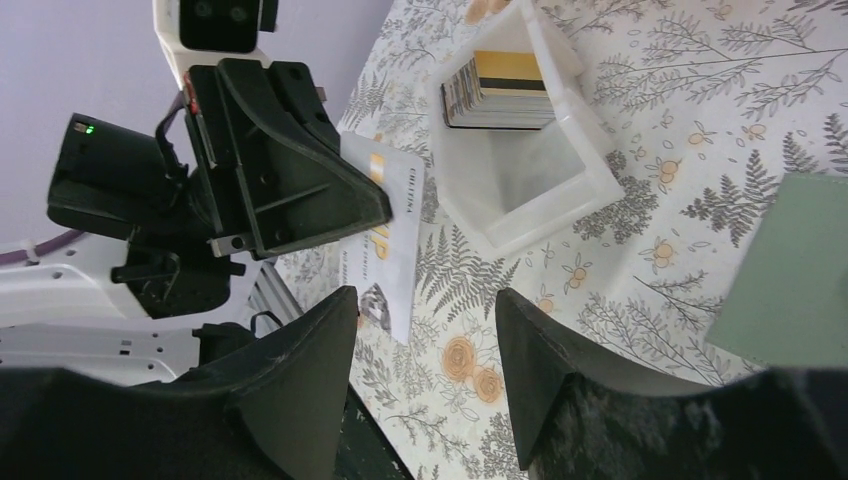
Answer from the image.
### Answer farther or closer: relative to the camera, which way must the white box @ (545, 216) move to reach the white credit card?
Closer

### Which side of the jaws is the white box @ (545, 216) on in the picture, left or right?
Right

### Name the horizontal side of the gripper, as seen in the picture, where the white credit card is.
Left

